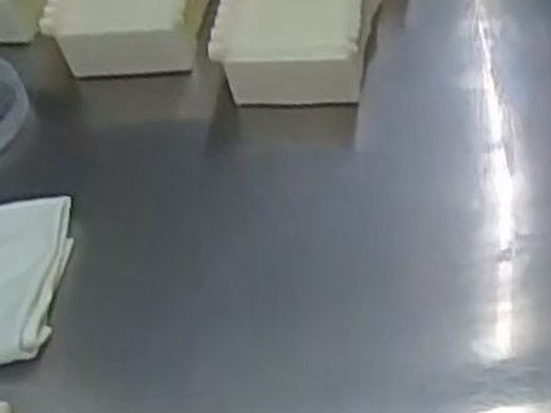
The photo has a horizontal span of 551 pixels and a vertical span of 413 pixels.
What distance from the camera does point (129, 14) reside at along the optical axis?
599 millimetres

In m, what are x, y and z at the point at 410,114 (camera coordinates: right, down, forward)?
(0.079, -0.054, 0.580)

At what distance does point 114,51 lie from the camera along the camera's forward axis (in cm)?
60.6

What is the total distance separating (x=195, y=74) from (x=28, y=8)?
0.113 metres

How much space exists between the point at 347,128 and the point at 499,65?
93 mm

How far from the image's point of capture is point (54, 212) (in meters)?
0.534

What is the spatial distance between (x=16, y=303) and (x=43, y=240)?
0.143 feet

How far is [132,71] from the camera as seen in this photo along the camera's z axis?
616 millimetres

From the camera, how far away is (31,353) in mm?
474

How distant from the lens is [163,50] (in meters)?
0.602

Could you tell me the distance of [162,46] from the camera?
60.1cm

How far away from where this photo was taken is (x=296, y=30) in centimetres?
56.2

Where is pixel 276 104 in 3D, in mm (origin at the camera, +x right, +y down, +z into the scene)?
(2, -58, 575)

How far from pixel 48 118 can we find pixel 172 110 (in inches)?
3.02

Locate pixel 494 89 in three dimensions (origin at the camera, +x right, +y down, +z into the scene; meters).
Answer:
(0.123, -0.066, 0.550)

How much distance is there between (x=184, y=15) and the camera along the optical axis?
1.970ft
